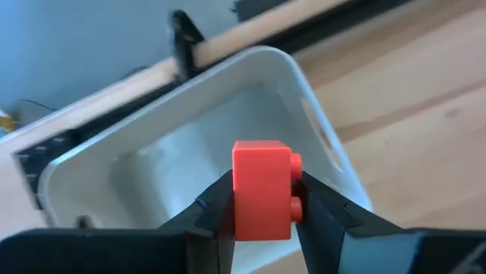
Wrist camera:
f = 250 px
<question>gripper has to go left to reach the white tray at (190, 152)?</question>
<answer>Yes.</answer>
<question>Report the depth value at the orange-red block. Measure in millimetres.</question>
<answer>81 mm.</answer>
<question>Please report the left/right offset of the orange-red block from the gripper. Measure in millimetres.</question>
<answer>Left: 5 mm.</answer>
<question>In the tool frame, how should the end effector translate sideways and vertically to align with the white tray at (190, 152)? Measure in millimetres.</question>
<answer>Left: 64 mm, then down: 39 mm.</answer>
